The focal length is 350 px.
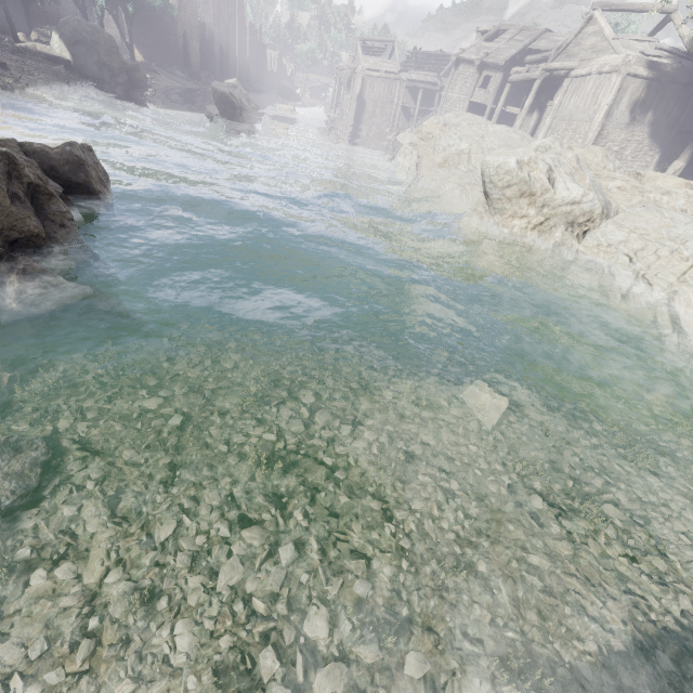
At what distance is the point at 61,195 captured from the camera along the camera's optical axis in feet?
19.6

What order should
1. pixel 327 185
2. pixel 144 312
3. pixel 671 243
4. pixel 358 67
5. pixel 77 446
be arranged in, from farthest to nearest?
pixel 358 67, pixel 327 185, pixel 671 243, pixel 144 312, pixel 77 446

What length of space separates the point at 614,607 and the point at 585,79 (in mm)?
29707

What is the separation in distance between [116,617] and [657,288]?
37.3ft

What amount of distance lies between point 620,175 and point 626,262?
5.28 meters

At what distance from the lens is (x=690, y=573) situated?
3.68 meters

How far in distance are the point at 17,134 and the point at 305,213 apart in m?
9.81

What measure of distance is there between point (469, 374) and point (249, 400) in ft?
12.2

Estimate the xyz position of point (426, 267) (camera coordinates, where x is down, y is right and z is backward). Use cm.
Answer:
(-250, 254, -1104)

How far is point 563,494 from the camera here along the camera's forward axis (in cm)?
429

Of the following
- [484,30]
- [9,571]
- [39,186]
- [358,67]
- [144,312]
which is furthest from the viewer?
[358,67]

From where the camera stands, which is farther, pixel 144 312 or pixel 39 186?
pixel 144 312

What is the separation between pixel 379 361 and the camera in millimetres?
5875

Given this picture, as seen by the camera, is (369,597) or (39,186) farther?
(39,186)

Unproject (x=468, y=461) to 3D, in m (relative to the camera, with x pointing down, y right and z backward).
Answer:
(1.49, 1.58, -4.48)

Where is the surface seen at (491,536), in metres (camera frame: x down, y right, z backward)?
(2.04, 1.55, -3.71)

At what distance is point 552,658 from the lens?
2.92 metres

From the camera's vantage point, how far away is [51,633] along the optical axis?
2697mm

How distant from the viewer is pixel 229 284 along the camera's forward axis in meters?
7.43

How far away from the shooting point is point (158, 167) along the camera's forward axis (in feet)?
44.5

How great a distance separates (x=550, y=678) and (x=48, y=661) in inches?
154

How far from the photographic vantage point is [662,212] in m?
9.70

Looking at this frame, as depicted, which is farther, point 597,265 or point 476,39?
point 476,39
